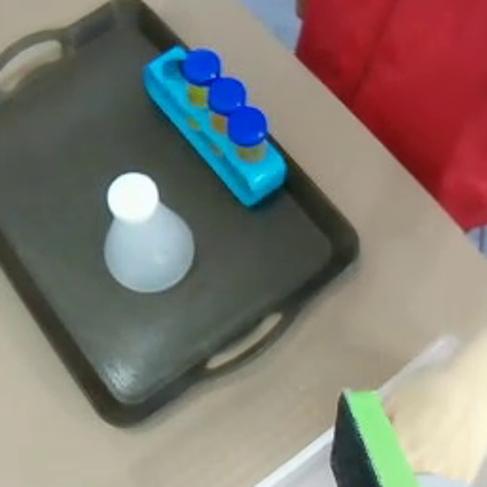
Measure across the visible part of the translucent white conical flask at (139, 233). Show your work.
Physical span ≈ 7.1 cm
Opposite edges: (108, 233), (190, 233)
Apparent span = 190 − 108 = 82 px
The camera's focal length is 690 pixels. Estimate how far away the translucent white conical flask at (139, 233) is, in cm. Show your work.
Depth = focal length × physical span ÷ apparent span = 690 × 7.1 ÷ 82 = 59.7 cm
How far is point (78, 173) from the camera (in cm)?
69.7
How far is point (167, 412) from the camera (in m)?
0.60
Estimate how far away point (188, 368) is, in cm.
61.0
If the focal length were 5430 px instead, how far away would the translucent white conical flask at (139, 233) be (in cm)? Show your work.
Depth = focal length × physical span ÷ apparent span = 5430 × 7.1 ÷ 82 = 470.2 cm
